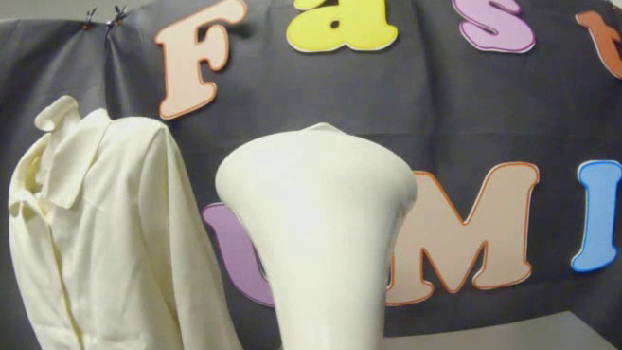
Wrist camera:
the hanging shirt at x=116, y=276 depth (from camera) (cm) = 25
camera range to point x=436, y=191 (cm) = 54
